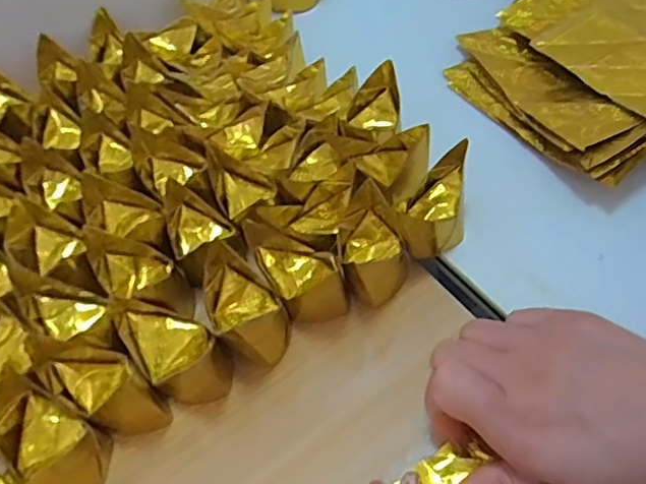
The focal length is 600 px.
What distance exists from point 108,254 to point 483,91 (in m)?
0.244

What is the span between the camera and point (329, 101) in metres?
0.394

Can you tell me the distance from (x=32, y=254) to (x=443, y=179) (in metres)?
0.217

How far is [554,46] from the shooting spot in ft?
1.278

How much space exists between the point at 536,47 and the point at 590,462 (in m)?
0.291

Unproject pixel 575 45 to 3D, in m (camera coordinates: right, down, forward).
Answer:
(0.167, -0.132, 0.381)

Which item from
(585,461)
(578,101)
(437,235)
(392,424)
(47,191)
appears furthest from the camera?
(47,191)

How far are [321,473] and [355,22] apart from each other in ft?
1.374

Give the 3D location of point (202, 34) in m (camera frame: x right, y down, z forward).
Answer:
(-0.078, -0.146, 0.465)

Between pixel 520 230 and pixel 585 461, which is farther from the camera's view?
pixel 520 230

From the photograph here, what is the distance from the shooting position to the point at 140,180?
0.370m

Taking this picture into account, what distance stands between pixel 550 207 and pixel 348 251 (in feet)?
0.393

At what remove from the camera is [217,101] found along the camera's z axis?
0.425 meters

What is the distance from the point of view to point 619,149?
0.318 metres

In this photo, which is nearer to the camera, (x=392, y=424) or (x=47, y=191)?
(x=392, y=424)

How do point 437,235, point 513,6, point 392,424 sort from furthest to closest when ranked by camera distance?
point 513,6, point 437,235, point 392,424

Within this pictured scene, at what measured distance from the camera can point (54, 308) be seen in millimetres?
338

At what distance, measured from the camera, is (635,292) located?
0.289m

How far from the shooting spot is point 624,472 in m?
0.206

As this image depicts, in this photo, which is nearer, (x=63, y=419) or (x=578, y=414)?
(x=578, y=414)

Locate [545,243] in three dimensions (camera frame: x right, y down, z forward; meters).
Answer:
(0.125, 0.001, 0.323)

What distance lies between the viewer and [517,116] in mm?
369

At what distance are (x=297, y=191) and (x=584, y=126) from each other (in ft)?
0.562
